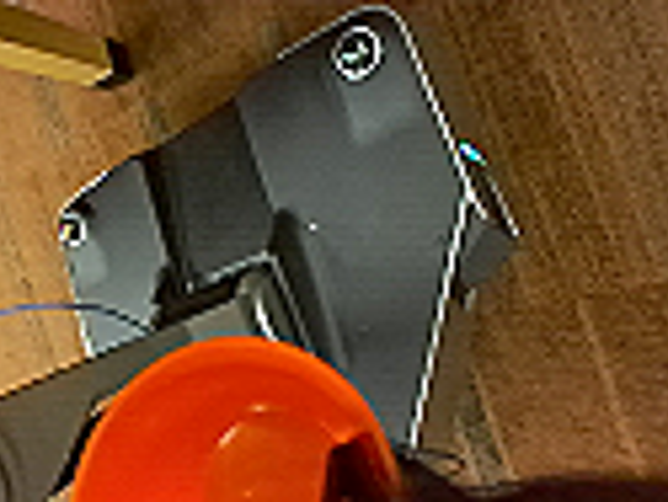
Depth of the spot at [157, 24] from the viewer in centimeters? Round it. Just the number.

98

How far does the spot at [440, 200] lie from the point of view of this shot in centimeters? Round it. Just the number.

52

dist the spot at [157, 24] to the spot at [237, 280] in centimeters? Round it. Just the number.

70

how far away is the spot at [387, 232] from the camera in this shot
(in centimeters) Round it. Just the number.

54

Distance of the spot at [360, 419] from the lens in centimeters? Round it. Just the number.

13

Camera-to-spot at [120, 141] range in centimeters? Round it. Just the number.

106

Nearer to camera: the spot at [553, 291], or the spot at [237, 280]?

spot at [237, 280]

